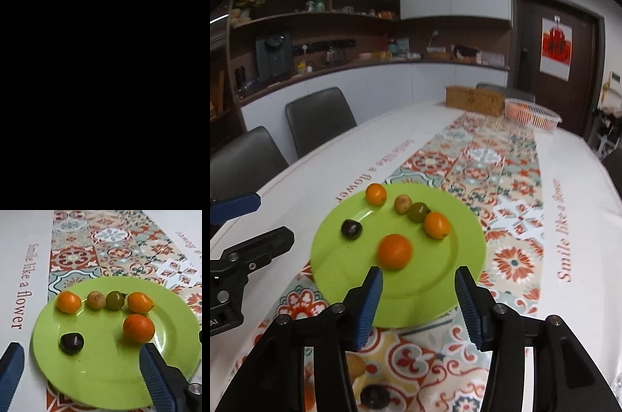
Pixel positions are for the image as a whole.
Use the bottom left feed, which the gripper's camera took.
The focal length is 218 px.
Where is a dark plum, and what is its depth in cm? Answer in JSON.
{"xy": [72, 343], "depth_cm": 25.4}
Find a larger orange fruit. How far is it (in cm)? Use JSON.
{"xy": [138, 328], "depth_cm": 25.1}
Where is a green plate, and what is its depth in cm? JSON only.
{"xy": [105, 379], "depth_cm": 23.1}
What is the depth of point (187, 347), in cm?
24.0
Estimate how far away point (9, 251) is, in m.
0.51
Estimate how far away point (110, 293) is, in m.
0.31
